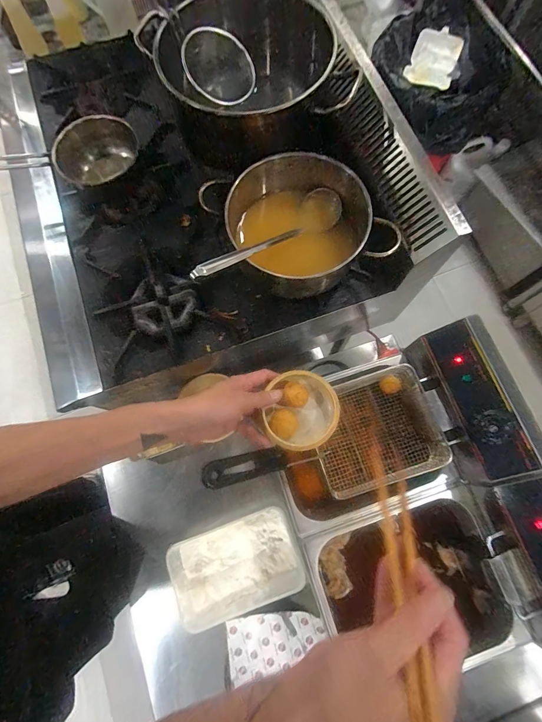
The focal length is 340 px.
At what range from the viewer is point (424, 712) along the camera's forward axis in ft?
0.727

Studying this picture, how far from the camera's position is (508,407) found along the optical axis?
1.818 feet

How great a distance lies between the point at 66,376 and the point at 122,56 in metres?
0.736

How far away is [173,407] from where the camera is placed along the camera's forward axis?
0.397m

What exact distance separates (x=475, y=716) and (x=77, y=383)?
97.9 centimetres

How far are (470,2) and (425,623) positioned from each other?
1857 millimetres

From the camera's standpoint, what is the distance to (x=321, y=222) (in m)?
0.669

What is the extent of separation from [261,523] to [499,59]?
66.96 inches

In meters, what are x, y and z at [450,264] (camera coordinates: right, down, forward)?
(0.799, -0.432, 1.521)

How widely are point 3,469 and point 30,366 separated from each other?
1291 millimetres

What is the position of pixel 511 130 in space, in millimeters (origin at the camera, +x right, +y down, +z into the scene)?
(914, -878, 1300)

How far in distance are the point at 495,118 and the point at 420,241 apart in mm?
1175

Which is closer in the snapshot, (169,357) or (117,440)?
(117,440)

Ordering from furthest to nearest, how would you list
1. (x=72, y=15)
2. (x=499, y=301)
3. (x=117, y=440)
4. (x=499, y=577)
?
(x=499, y=301), (x=72, y=15), (x=499, y=577), (x=117, y=440)

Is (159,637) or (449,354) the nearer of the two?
(449,354)

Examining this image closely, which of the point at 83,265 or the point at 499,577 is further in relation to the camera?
the point at 83,265

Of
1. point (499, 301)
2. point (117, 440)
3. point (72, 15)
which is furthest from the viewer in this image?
point (499, 301)

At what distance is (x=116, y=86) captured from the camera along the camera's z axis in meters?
0.807

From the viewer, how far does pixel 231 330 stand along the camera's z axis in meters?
0.668

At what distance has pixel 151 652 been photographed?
3.410ft

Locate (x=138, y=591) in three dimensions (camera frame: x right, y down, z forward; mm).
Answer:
(-280, 487, 721)

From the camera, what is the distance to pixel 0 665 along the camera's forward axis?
1.177 feet

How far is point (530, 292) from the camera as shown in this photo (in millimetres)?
1330
